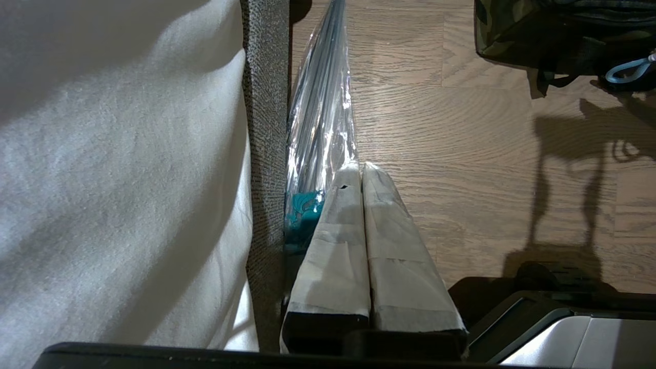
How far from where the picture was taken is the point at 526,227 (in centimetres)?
57.6

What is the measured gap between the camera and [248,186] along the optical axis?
0.800ft

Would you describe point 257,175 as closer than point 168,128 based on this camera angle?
No

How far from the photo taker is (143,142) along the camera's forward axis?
12.4 cm

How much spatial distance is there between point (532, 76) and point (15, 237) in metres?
0.69

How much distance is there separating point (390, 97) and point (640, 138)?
1.443 ft

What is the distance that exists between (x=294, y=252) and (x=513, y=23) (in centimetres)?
46.3

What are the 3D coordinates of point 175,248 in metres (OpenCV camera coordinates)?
(-0.065, 0.025, 0.139)

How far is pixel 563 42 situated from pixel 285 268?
0.52m

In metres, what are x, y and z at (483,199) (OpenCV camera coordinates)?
(0.270, 0.019, 0.577)

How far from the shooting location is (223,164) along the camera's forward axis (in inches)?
7.73

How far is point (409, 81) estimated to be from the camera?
22.72 inches

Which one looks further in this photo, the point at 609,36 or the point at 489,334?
the point at 609,36

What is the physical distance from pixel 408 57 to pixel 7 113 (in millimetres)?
584

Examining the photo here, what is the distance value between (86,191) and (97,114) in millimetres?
26

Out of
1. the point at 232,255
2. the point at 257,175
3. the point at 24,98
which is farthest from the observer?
the point at 257,175

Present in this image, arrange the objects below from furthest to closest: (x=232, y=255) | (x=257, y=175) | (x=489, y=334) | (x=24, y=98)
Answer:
(x=489, y=334)
(x=257, y=175)
(x=232, y=255)
(x=24, y=98)

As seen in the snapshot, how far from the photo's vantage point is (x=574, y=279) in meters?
0.46

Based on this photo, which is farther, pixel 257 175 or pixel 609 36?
pixel 609 36

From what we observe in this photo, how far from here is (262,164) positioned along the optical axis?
307 mm

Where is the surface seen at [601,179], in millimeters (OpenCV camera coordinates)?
(476, -17, 572)

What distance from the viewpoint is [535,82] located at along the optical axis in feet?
1.88

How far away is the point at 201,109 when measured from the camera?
0.573ft
